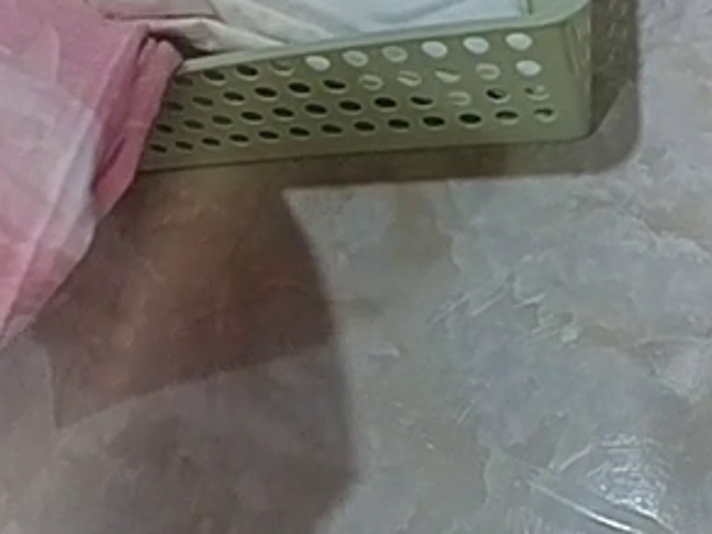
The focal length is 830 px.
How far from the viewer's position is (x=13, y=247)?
0.169 meters

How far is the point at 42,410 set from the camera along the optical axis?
36.8cm

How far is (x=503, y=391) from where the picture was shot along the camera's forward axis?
0.961 ft

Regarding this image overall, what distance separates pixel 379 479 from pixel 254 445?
54 mm

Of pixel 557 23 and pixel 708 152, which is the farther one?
pixel 708 152

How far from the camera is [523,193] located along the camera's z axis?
0.325m

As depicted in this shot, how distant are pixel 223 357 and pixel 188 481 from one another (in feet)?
0.177

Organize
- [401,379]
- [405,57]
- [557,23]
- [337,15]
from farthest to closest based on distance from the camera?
[337,15] → [401,379] → [405,57] → [557,23]

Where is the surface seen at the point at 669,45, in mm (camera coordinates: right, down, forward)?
(133, -95, 331)

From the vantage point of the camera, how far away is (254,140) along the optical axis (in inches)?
14.20

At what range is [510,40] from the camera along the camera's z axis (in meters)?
0.268

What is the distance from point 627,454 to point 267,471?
0.136m

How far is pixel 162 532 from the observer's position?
0.318m

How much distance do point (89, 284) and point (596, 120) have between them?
0.807 feet

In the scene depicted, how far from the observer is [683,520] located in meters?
0.250

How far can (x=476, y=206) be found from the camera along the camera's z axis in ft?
1.085

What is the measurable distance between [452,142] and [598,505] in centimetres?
15.8

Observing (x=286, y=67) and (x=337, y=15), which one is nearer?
(x=286, y=67)

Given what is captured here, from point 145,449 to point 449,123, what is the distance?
0.605 ft

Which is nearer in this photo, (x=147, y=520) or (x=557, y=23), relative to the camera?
(x=557, y=23)

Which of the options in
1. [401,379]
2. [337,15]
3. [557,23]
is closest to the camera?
[557,23]

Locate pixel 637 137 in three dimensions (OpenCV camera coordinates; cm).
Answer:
(11.2, -5.2, 31.7)

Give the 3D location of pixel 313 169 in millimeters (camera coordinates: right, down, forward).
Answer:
(-19, -43, 369)
